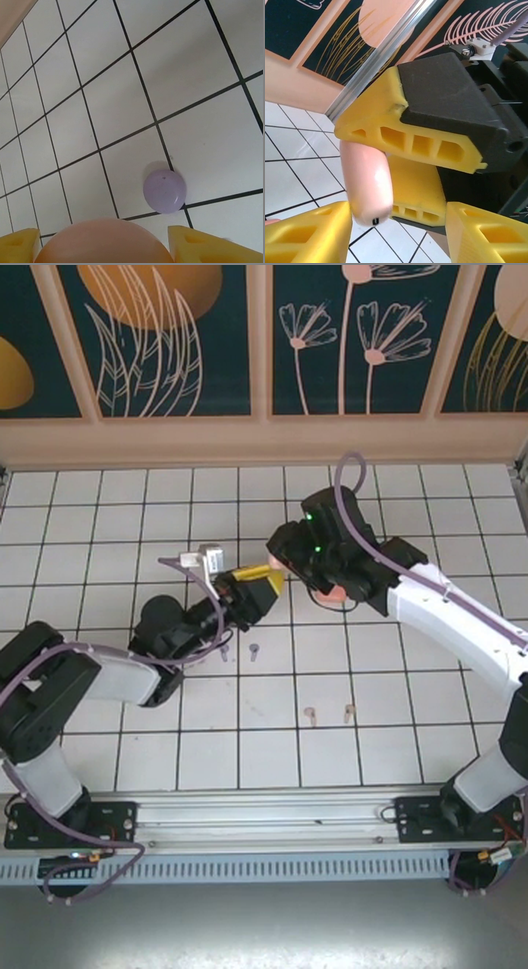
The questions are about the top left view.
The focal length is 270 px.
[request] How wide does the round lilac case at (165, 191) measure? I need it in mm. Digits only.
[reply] 46
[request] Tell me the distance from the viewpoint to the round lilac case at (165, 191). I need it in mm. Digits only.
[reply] 287
